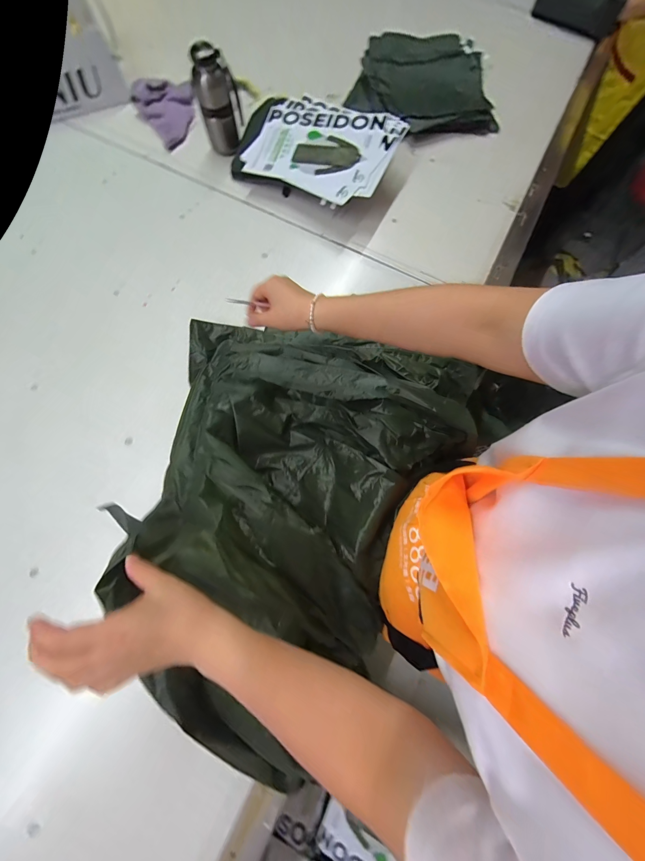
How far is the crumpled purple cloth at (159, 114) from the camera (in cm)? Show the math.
Opposite edges: (166, 80), (167, 150)
Physical size ≈ 17.6 cm
Size in the image = √((167 - 166)² + (150 - 80)²) = 70 px
Focal length ≈ 290 px
Depth = focal length · physical size / size in the image = 290 · 17.6 / 70 = 72.9 cm
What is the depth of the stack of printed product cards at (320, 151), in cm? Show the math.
Opposite edges: (247, 124), (389, 166)
Physical size ≈ 33.8 cm
Size in the image = √((389 - 247)² + (166 - 124)²) = 148 px
Depth = focal length · physical size / size in the image = 290 · 33.8 / 148 = 66.2 cm
